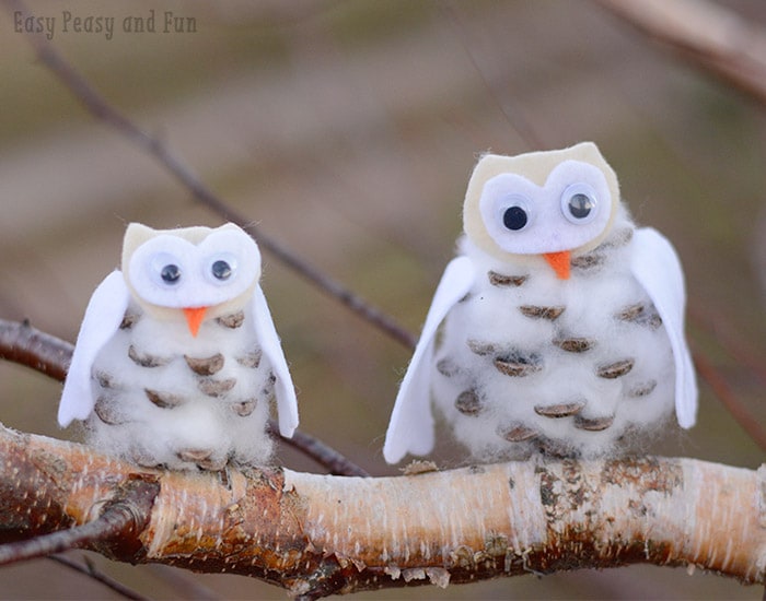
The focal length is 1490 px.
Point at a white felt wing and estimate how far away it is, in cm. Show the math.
Pixel: (418, 370)
Opposite edges: (396, 462), (460, 257)
Size in pixels = sqrt((460 - 396)^2 + (462 - 257)^2) = 215 px
Physical size: about 5.2 cm
Depth = focal length * physical size / size in pixels = 1490 * 5.2 / 215 = 36.0 cm
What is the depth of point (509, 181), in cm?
34.6
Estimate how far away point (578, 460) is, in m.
0.365
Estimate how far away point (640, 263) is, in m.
0.359
